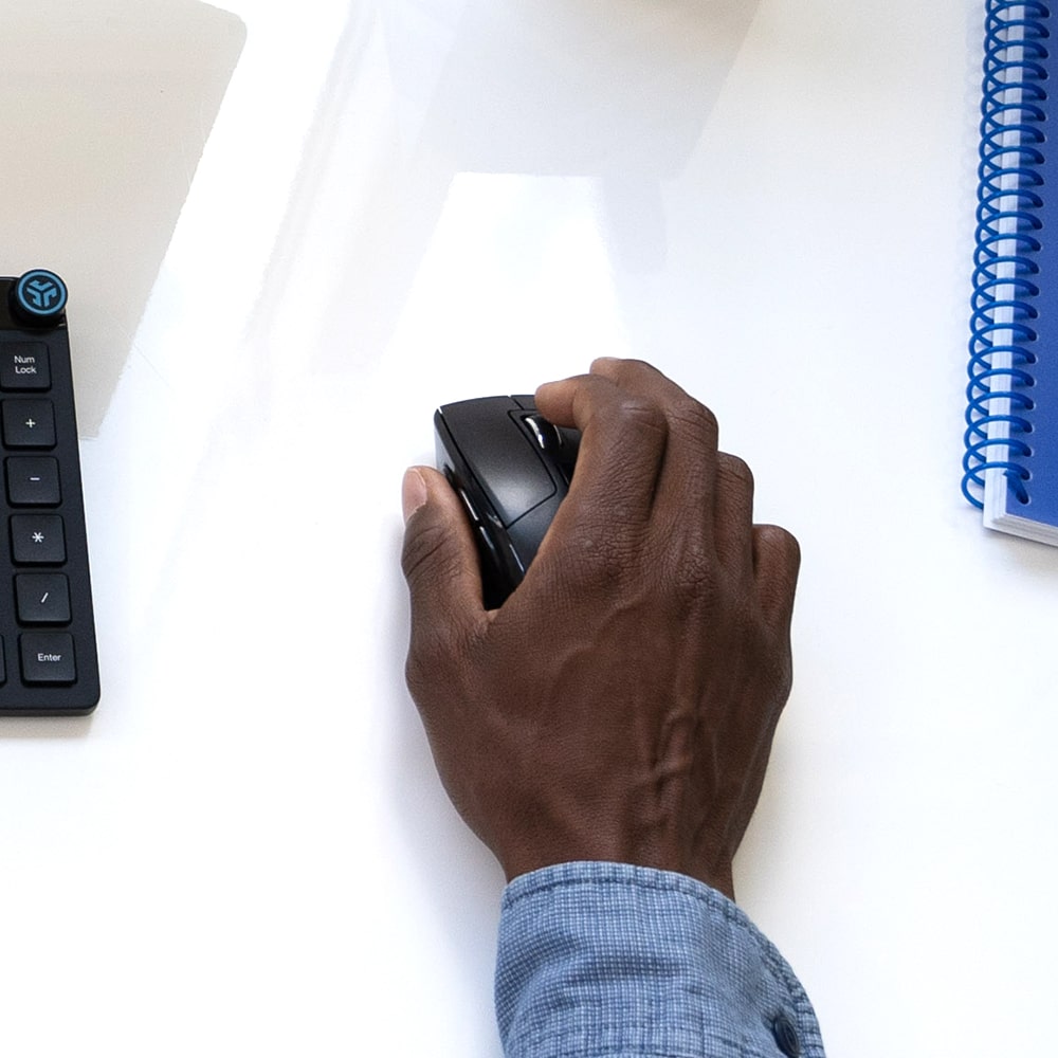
From the camera, how far is the black computer mouse at 506,480, in centimeters?
Answer:
Around 63.8 cm.
what depth is point 677,595 at
Answer in centimeters.
Answer:
Around 62.4 cm.
What is the true 3D distance from point 1029,681 to the black computer mouse at 506,480, in centimeters?
Answer:
Around 19.6 cm.
Could you estimate how far point 1029,681 is from the camera, in centimeters?
Answer:
Around 70.3 cm.
